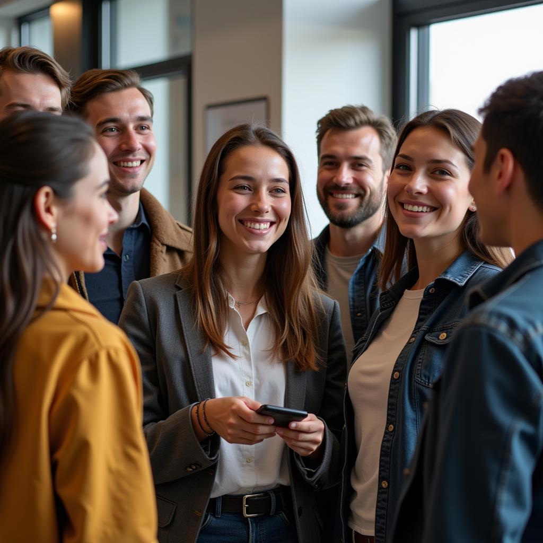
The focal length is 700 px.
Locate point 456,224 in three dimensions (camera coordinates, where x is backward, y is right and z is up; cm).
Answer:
(-187, 50, 13)

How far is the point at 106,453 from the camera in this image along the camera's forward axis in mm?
1118

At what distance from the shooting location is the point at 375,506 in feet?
5.90

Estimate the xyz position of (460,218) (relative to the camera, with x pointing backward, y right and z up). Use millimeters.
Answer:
(-1876, 507, 142)

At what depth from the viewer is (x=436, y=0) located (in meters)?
3.92

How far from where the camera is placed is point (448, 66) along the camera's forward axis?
4.01m

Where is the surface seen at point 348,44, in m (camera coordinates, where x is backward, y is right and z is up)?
(-4.16, 0.46, 1.35)

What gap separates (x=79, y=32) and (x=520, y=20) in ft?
12.6

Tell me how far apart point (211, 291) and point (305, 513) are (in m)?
0.67

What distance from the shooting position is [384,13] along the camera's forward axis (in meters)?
4.19

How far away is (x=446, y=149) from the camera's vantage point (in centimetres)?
186

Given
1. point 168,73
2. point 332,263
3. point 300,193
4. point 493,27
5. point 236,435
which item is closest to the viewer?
point 236,435

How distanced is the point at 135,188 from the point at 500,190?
1564 mm

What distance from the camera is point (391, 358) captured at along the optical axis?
181cm

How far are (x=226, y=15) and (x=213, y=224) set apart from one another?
2.77 metres

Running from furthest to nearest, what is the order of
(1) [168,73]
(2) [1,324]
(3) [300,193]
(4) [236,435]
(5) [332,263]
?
(1) [168,73] > (5) [332,263] > (3) [300,193] > (4) [236,435] > (2) [1,324]

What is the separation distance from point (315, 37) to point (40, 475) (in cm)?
353

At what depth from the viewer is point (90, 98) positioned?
8.36 ft

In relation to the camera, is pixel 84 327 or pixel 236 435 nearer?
pixel 84 327

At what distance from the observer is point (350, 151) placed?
2742 millimetres

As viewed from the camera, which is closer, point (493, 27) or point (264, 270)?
point (264, 270)

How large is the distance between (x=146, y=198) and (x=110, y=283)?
0.39 meters

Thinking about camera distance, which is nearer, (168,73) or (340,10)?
(340,10)
